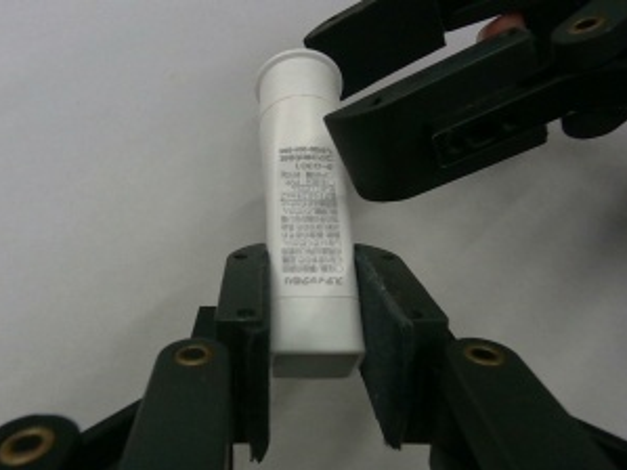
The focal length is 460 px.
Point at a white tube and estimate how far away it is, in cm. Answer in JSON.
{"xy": [305, 225], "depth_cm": 9.1}
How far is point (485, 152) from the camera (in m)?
0.091
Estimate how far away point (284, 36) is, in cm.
23.2
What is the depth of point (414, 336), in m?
0.068
